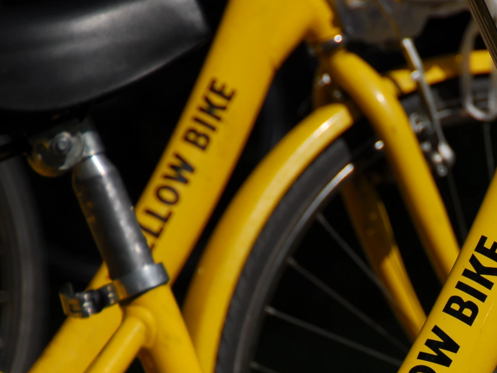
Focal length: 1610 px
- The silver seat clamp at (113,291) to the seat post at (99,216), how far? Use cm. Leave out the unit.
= 5.4
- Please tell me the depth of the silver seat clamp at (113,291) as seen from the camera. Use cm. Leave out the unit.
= 109.4
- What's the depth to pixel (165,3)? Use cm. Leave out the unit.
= 113.7
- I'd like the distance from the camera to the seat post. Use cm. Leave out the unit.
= 110.1
